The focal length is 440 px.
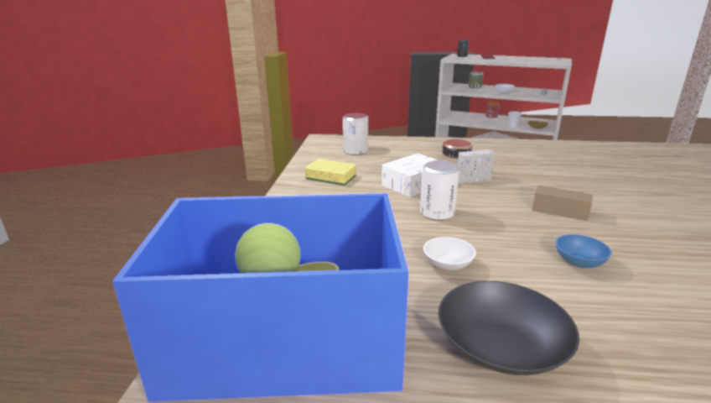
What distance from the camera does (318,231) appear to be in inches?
25.57

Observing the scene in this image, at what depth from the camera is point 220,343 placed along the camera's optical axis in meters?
0.484

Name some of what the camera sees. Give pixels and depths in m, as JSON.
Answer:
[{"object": "bowl", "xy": [449, 253], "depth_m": 0.795}, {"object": "can", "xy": [355, 133], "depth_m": 1.270}, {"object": "box", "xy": [475, 166], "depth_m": 1.091}]

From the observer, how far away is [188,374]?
1.643 feet

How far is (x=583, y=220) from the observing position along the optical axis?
91.6 cm

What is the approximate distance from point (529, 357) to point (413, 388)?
16.1 centimetres

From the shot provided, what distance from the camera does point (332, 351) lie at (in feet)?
1.626

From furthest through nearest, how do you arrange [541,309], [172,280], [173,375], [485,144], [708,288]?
[485,144]
[708,288]
[541,309]
[173,375]
[172,280]

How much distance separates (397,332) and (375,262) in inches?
7.74

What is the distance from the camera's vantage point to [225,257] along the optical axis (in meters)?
0.661

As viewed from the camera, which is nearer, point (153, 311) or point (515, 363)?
point (153, 311)

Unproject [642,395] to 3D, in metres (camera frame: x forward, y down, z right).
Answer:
(0.518, 0.228, 0.338)

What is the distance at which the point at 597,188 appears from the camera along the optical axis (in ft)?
3.504

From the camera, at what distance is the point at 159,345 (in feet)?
1.578

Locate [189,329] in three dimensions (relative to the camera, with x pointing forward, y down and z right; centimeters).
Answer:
(47.4, 13.7, -17.8)

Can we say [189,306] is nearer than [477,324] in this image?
Yes

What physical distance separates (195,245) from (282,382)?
251 mm

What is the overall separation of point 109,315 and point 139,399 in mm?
1736
